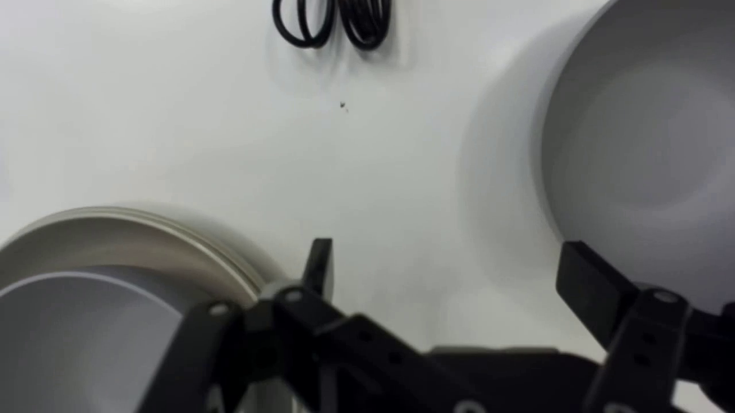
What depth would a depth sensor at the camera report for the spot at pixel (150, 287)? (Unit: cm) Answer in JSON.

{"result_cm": 21.7}

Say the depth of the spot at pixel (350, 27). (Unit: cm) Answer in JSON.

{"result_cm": 24.3}

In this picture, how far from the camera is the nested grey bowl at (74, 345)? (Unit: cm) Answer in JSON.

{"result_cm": 29.7}

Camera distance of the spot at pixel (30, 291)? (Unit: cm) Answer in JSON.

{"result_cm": 24.8}

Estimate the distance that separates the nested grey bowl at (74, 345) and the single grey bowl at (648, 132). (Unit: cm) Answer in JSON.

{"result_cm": 40.5}

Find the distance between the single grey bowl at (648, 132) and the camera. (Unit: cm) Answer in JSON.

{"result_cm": 25.6}

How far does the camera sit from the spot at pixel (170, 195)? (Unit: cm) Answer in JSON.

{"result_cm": 29.2}

